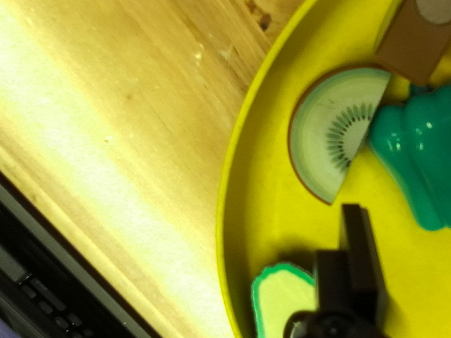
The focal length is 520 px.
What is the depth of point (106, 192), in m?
0.206
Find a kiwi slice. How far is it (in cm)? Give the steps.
Location: (329, 129)
Edge pixels: (302, 181), (357, 68)
Apparent span = sqrt((357 - 302)**2 + (181 - 68)**2) = 126 px
True span ~ 4.3 cm
Distance from the camera = focal length * true span / apparent span = 520 * 4.3 / 126 = 17.7 cm
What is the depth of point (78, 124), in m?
0.197
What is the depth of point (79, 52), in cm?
18.8
